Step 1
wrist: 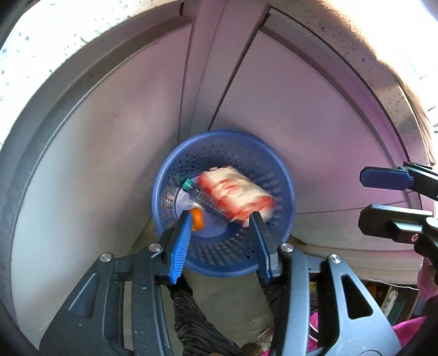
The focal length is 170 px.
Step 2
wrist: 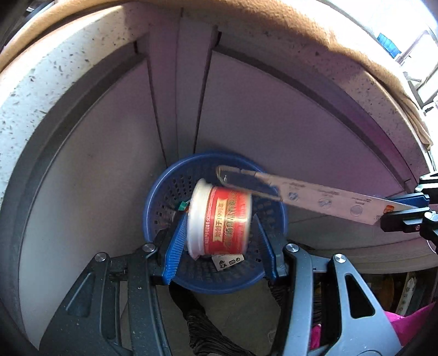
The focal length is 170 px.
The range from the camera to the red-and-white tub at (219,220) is 4.1 inches.
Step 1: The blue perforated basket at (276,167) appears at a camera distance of 12.2 inches.
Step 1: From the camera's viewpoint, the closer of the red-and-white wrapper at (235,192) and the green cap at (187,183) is the red-and-white wrapper.
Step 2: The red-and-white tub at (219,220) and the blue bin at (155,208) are 8.5 inches apart.
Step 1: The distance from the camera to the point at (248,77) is 7.7 inches.
